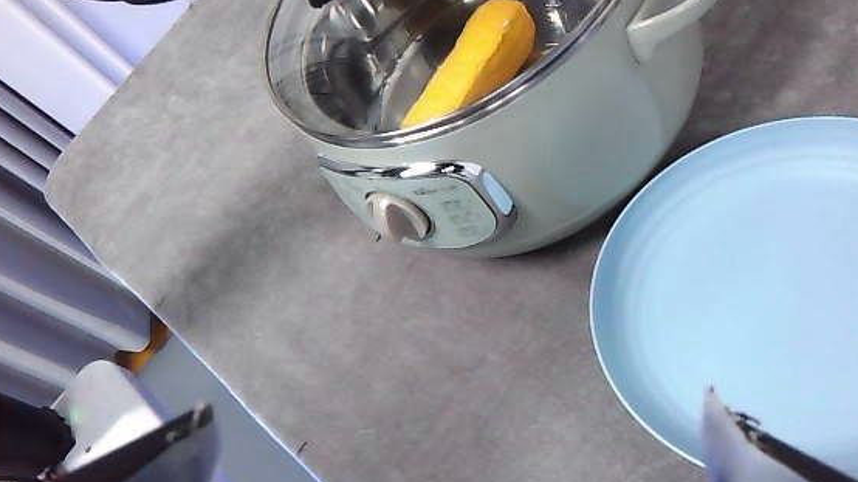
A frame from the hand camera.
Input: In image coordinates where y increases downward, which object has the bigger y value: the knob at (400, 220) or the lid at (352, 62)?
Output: The knob
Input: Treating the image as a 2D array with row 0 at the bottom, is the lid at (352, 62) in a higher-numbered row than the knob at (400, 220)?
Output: Yes
